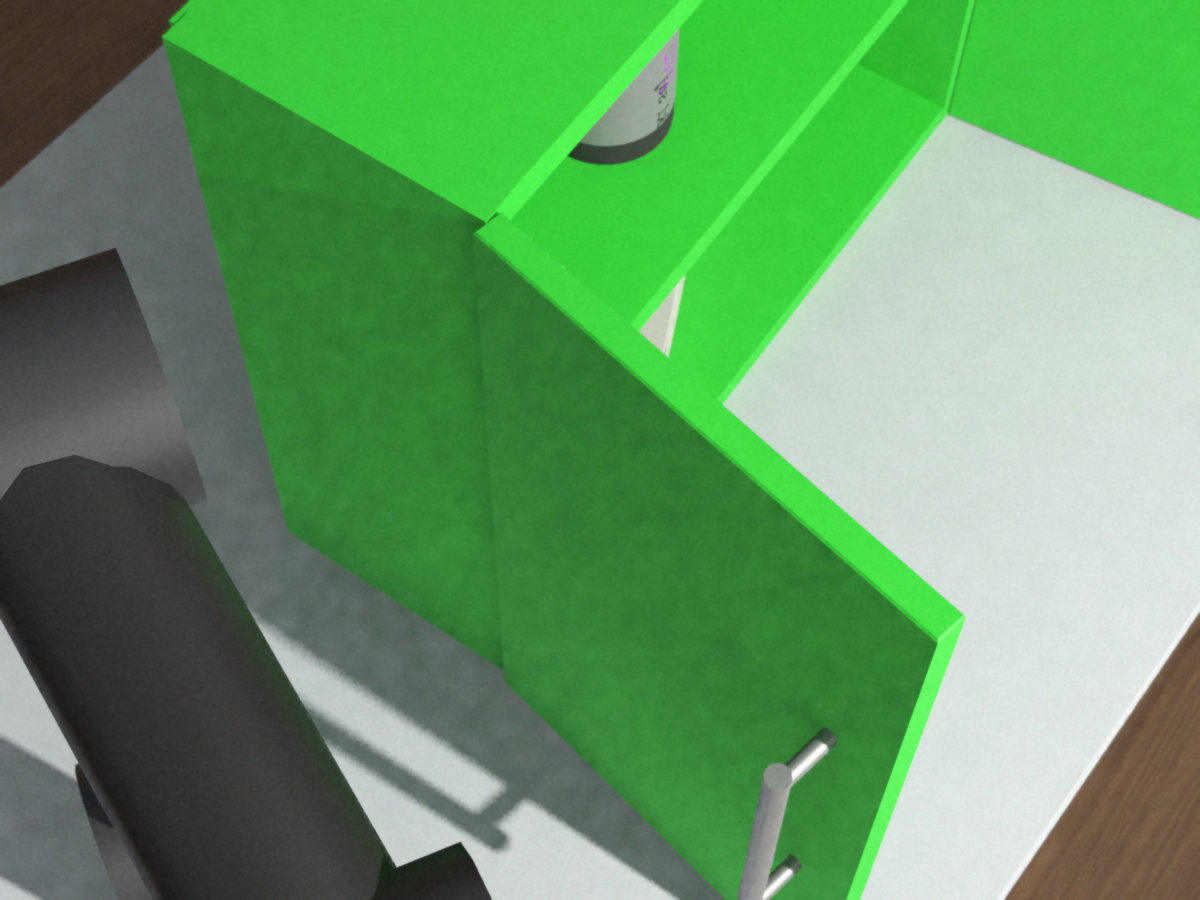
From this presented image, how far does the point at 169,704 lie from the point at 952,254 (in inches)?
32.38

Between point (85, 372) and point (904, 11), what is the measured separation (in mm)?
815

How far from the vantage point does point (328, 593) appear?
112.9 cm

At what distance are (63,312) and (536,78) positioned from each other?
0.997ft

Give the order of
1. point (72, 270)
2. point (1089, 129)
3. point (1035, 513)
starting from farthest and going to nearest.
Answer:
1. point (1089, 129)
2. point (1035, 513)
3. point (72, 270)

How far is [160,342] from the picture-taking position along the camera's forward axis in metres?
1.21

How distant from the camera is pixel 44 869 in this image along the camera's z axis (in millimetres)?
1050

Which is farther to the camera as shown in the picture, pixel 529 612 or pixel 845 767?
pixel 529 612

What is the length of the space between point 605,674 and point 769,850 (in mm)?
155

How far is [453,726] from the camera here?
1091 millimetres

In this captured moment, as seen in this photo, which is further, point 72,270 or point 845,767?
point 845,767

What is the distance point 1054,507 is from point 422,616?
0.35 meters

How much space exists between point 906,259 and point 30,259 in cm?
52.0

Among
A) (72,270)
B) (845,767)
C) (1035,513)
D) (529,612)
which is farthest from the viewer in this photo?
(1035,513)

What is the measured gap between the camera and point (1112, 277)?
123.8cm

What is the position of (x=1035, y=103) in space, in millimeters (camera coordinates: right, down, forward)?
(260, -207, 1249)

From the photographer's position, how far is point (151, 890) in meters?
0.52

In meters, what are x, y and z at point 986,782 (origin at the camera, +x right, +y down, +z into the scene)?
(0.200, 0.172, 1.078)

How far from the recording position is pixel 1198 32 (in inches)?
44.95

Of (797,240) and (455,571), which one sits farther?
(797,240)

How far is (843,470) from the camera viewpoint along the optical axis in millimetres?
1170

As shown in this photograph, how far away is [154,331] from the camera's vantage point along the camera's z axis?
1.21 m

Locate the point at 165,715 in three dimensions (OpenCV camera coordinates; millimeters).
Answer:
(-105, 64, 506)
